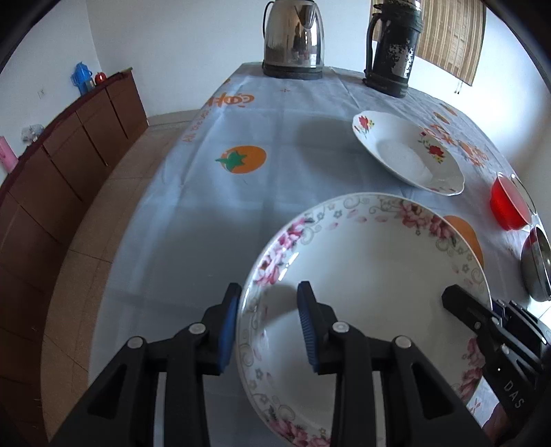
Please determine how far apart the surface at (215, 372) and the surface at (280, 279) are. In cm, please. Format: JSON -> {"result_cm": 7.6}
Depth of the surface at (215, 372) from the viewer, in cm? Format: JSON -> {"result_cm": 6.5}
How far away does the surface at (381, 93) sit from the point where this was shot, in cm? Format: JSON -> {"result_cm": 39.7}
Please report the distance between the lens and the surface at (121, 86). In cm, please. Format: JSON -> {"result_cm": 122.7}
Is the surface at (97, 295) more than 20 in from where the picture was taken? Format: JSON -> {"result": true}
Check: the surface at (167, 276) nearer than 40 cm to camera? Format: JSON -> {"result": true}
